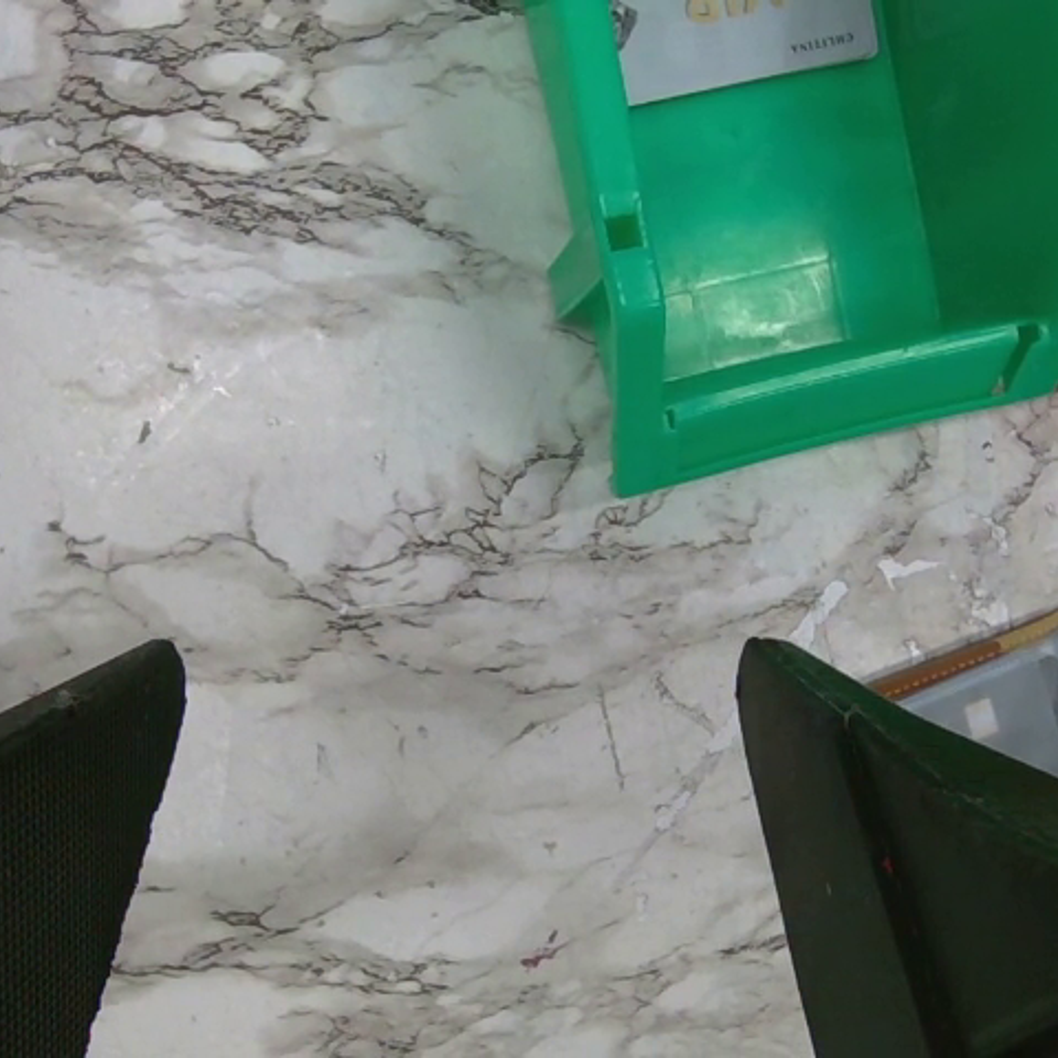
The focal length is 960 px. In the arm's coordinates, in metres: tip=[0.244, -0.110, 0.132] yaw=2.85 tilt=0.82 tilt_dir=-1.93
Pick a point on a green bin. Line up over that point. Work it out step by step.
Green bin: at (865, 221)
Spot straight below the gripper: (443, 583)
Offset right in the image ≈ 0.119 m
Offset up in the image ≈ 0.101 m
Image right, in the arm's axes = (cos(yaw), sin(yaw)) = (cos(2.85), sin(2.85)) = (-0.958, 0.287)
Image up, in the arm's axes = (-sin(yaw), cos(yaw)) = (-0.287, -0.958)
Move = offset right × image right + offset up × image up = 0.119 × (-0.958, 0.287) + 0.101 × (-0.287, -0.958) = (-0.143, -0.063) m
Target = tip + move = (0.244, -0.110) + (-0.143, -0.063) = (0.101, -0.173) m
Length of the move = √((-0.143)² + (-0.063)²) = 0.156 m
Lined up before moving (within 0.02 m)? 0.156 ≥ 0.02, so no
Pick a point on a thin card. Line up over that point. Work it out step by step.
Thin card: at (695, 45)
Spot straight below the gripper: (443, 583)
Offset right in the image ≈ 0.069 m
Offset up in the image ≈ 0.147 m
Image right, in the arm's axes = (cos(yaw), sin(yaw)) = (cos(2.85), sin(2.85)) = (-0.958, 0.287)
Image up, in the arm's axes = (-sin(yaw), cos(yaw)) = (-0.287, -0.958)
Move = offset right × image right + offset up × image up = 0.069 × (-0.958, 0.287) + 0.147 × (-0.287, -0.958) = (-0.108, -0.121) m
Target = tip + move = (0.244, -0.110) + (-0.108, -0.121) = (0.136, -0.231) m
Length of the move = √((-0.108)² + (-0.121)²) = 0.162 m
Lined up before moving (within 0.02 m)? 0.162 ≥ 0.02, so no
